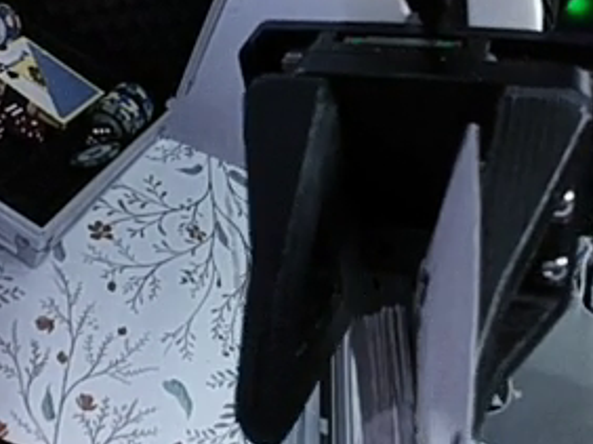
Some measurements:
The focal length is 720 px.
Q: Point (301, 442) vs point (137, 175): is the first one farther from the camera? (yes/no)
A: No
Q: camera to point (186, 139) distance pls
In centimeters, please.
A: Roughly 63.8 cm.
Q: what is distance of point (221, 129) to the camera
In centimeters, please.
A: Close to 63.1 cm.
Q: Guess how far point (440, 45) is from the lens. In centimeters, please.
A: Roughly 16.3 cm from the viewpoint.
